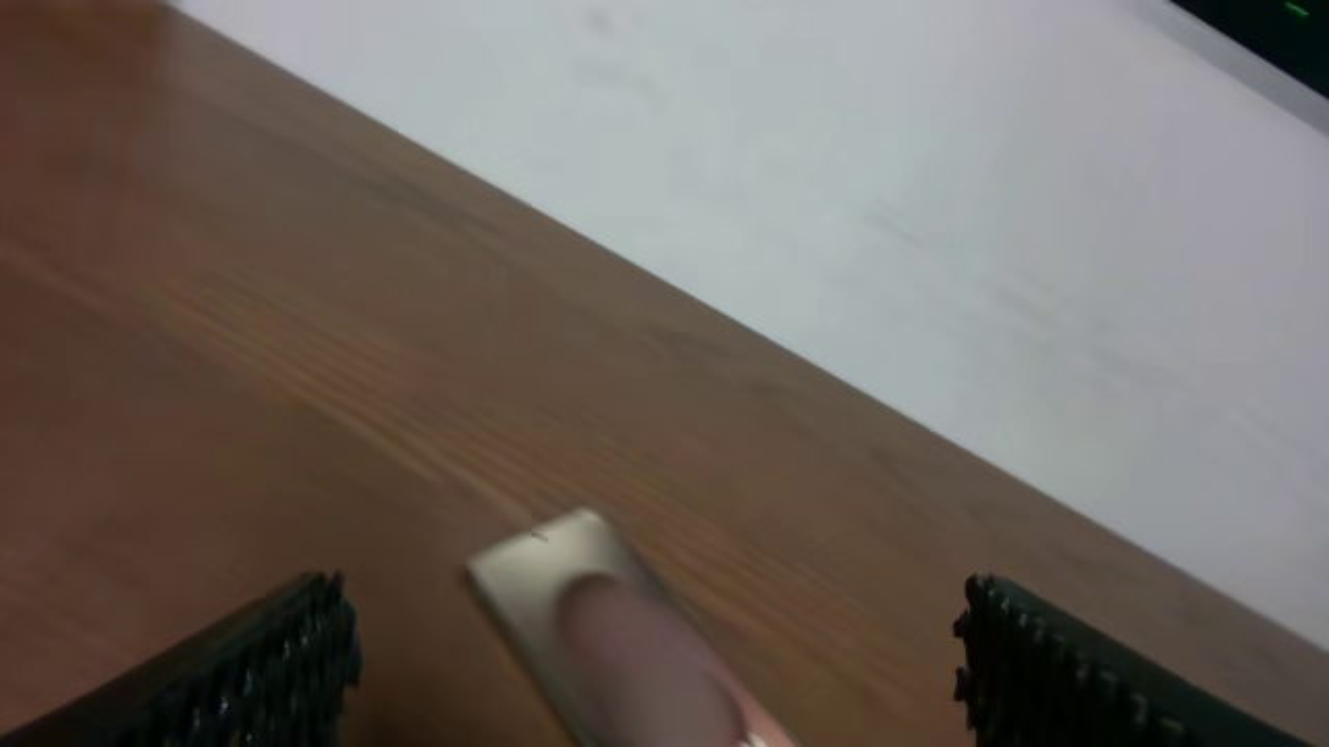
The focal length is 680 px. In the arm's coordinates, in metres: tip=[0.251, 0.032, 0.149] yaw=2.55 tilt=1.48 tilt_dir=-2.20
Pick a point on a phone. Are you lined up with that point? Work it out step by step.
Phone: at (638, 683)
Going straight down, the gripper lands: below the picture
Error right in the picture ≈ 0.066 m
Error up in the picture ≈ 0.100 m
Picture right, in the arm's axes = (cos(yaw), sin(yaw)) = (cos(2.55), sin(2.55)) = (-0.830, 0.558)
Picture up, in the arm's axes = (-sin(yaw), cos(yaw)) = (-0.558, -0.830)
Move = error right · picture right + error up · picture up = 0.066 · (-0.830, 0.558) + 0.100 · (-0.558, -0.830) = (-0.111, -0.046) m
Target = tip + move = (0.251, 0.032) + (-0.111, -0.046) = (0.140, -0.014) m
Distance to move = √((-0.111)² + (-0.046)²) = 0.120 m
Lined up (within 0.02 m)? 0.120 ≥ 0.02, so no
